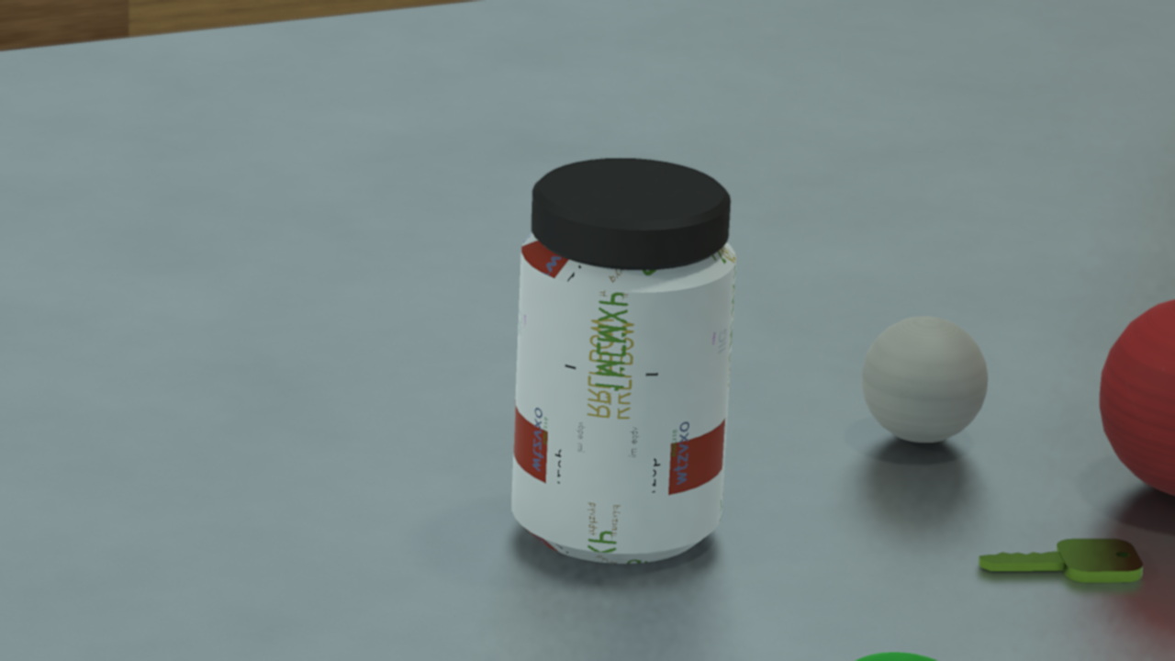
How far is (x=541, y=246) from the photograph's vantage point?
4.011ft

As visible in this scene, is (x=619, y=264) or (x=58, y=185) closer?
(x=619, y=264)

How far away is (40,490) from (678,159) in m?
0.378

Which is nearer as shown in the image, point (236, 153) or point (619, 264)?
point (619, 264)

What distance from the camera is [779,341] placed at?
1.409 metres

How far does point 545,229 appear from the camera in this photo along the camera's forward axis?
1.214m

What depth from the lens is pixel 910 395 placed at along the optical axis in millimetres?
1312

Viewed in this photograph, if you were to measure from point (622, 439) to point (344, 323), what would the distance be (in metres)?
0.212

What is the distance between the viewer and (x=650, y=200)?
1216 millimetres

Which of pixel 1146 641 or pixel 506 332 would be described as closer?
pixel 1146 641

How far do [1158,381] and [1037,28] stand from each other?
49.3 cm

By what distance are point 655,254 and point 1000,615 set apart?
0.475ft

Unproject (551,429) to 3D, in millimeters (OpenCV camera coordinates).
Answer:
(-11, 29, 1227)

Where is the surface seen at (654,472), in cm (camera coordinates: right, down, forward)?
(2.0, 4.1, 122.6)

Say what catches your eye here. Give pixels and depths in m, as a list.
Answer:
- ball [924, 379]: 1.311 m

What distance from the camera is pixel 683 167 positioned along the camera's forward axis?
1244 mm

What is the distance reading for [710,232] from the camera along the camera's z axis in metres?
1.211

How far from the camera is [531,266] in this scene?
1.219 metres
